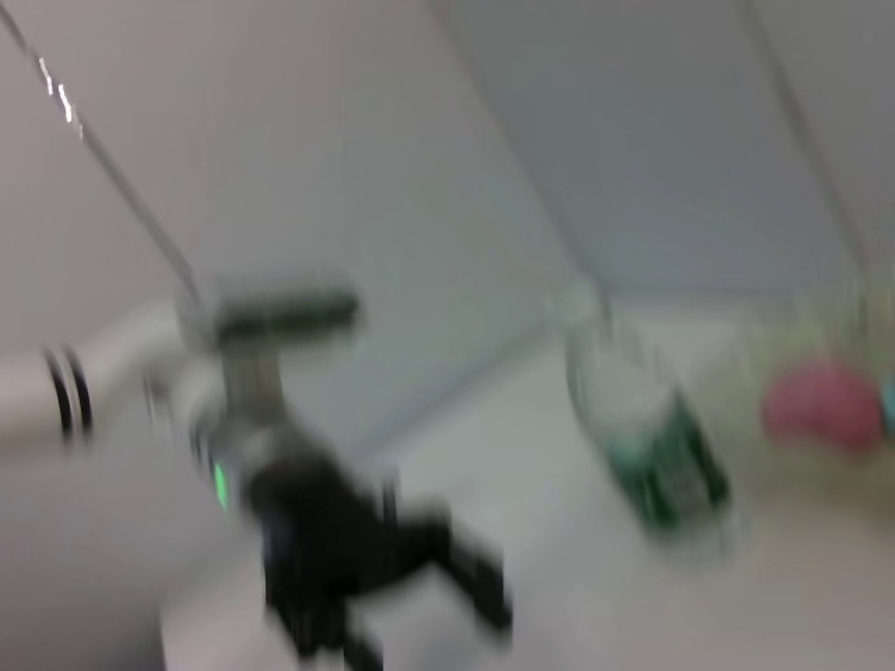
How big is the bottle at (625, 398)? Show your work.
Actual size ≈ 15.3 cm
Edge pixels: (572, 303), (705, 541)
Apparent size = √((705 - 572)² + (541 - 303)²) = 273 px
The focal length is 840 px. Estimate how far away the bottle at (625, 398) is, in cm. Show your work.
Distance from the camera = focal length × actual size / apparent size = 840 × 15.3 / 273 = 47.1 cm
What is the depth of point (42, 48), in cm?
77.7
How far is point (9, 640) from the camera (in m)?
0.819
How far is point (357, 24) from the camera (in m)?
0.881
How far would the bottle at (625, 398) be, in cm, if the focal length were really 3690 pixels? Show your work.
Distance from the camera = focal length × actual size / apparent size = 3690 × 15.3 / 273 = 206.8 cm
